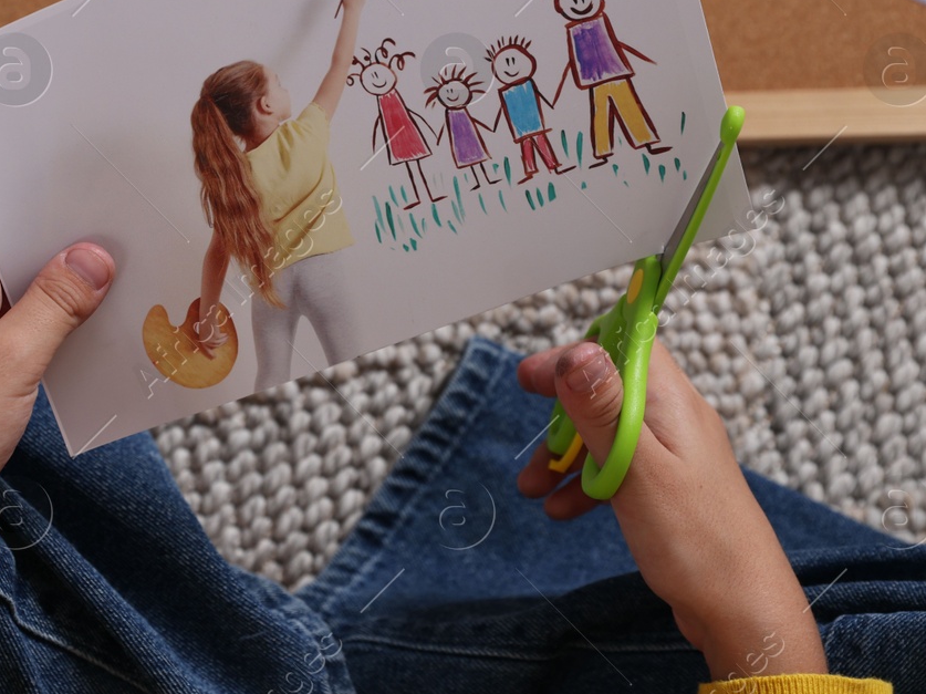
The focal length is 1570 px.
From the viewpoint of this photo, the spot at pixel (559,183) is 49.5cm away.
By my estimate, the green scissors are 47.4cm from the camera.
The vector from the green scissors near (640,333) to the white paper cutout near (272,1) has a length of 15.0cm.
A string stretched from the spot at pixel (463,530) to the spot at pixel (181,254) would measure 21.5cm.
In the real scene, the spot at pixel (559,183) and the spot at pixel (363,118) are separated by 6.5cm, point to point.
The scene depth at the white paper cutout near (272,1) is 48.1cm.
When the spot at pixel (181,254) and the spot at pixel (463,530) are compared by distance to the camera, the closer is the spot at pixel (181,254).
